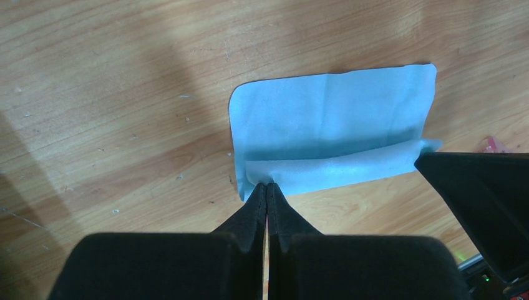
- is the light blue cloth thinner than 20 centimetres across
Return a boolean.
- True
- What's the range from the camera to the light blue cloth?
- 16.6 centimetres.
